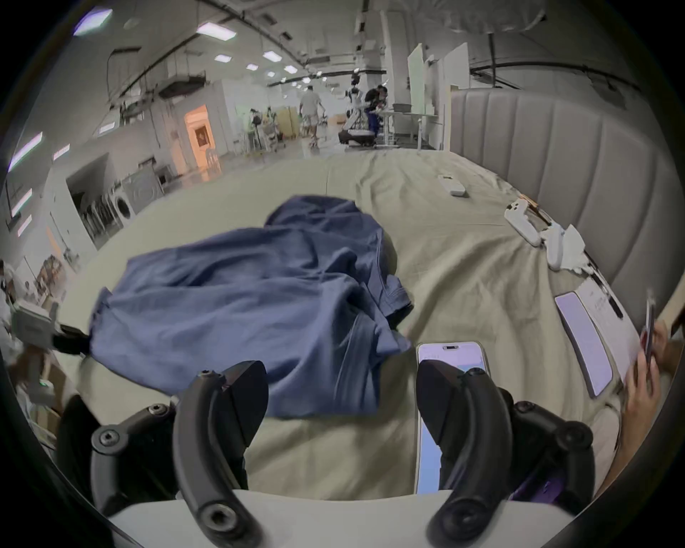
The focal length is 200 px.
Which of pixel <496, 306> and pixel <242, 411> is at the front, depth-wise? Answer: pixel <242, 411>
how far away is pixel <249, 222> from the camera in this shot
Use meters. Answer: 0.310 meters
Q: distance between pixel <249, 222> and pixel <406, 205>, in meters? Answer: 0.276 meters
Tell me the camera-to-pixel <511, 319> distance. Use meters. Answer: 0.175 meters
